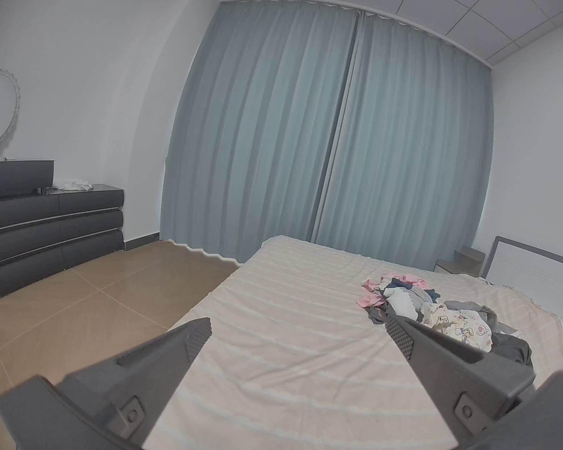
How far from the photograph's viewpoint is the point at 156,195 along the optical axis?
172.7cm

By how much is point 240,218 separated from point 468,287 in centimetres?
196.7

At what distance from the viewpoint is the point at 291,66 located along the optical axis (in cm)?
142.0

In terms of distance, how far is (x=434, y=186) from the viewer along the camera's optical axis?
140.3 cm

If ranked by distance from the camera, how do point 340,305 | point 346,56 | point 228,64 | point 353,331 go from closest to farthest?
point 353,331, point 340,305, point 346,56, point 228,64

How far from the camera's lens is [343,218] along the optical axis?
1.58 metres

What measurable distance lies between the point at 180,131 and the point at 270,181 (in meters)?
1.07

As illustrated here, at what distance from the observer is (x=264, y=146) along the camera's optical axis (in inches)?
62.66

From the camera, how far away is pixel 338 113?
1444 mm

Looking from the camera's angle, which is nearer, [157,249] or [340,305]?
[340,305]

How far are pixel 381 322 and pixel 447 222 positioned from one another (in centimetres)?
160.1

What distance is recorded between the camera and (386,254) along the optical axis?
5.173 ft

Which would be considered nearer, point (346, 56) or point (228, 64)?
point (346, 56)

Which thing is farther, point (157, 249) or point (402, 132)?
point (157, 249)

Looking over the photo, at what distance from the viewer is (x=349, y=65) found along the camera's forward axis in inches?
52.49

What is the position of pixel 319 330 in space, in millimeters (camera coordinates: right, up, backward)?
(106, -306, -494)

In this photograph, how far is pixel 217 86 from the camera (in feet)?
5.08

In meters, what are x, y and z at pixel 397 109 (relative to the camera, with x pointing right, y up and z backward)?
(1.026, 1.055, -1.351)

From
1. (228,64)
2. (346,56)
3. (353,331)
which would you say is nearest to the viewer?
(353,331)

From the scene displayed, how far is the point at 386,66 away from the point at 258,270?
6.769ft

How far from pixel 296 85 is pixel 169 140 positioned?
1.35 m

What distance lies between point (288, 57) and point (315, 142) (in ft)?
2.96

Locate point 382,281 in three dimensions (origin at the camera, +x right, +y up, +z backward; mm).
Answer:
(455, -256, -757)
